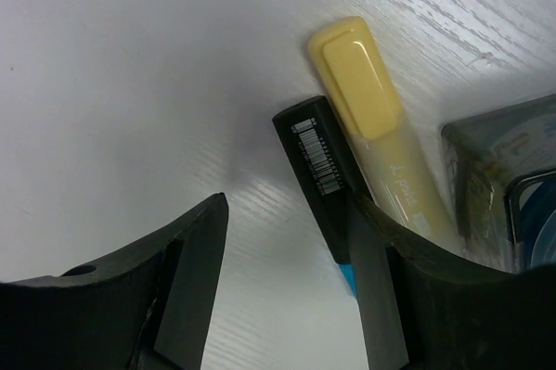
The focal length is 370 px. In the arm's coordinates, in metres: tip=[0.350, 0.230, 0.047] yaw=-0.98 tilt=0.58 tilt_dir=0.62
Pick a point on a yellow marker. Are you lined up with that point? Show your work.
Yellow marker: at (376, 112)
Where the gripper would land: (288, 183)
Offset right in the image ≈ 0.035 m
Offset up in the image ≈ 0.036 m
Image right, in the arm's axes = (cos(yaw), sin(yaw)) = (cos(-0.98), sin(-0.98)) = (0.557, -0.830)
Image up, in the arm's axes = (-sin(yaw), cos(yaw)) = (0.830, 0.557)
Move = offset right × image right + offset up × image up = 0.035 × (0.557, -0.830) + 0.036 × (0.830, 0.557) = (0.049, -0.009) m
Goal = tip + move = (0.350, 0.230) + (0.049, -0.009) = (0.399, 0.221) m
Length of the move = √(0.049² + (-0.009)²) = 0.050 m
Lined up (within 0.02 m)? 0.050 ≥ 0.02, so no
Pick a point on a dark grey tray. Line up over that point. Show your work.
Dark grey tray: at (483, 177)
Where the gripper would land: (288, 183)
Offset right in the image ≈ 0.066 m
Offset up in the image ≈ 0.019 m
Image right, in the arm's axes = (cos(yaw), sin(yaw)) = (cos(-0.98), sin(-0.98)) = (0.557, -0.830)
Image up, in the arm's axes = (-sin(yaw), cos(yaw)) = (0.830, 0.557)
Move = offset right × image right + offset up × image up = 0.066 × (0.557, -0.830) + 0.019 × (0.830, 0.557) = (0.053, -0.044) m
Goal = tip + move = (0.350, 0.230) + (0.053, -0.044) = (0.403, 0.186) m
Length of the move = √(0.053² + (-0.044)²) = 0.069 m
Lined up before the move (within 0.02 m)? 0.069 ≥ 0.02, so no
